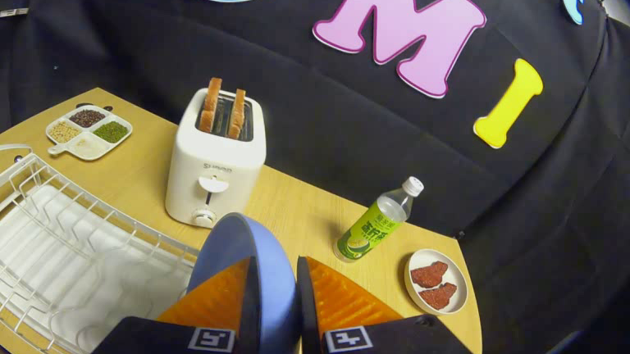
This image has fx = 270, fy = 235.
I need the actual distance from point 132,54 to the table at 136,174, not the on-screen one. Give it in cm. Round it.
35

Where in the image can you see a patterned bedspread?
Not visible.

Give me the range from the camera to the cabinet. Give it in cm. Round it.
No cabinet in view.

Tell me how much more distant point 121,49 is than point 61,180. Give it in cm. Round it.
22

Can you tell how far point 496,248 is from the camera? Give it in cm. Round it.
79

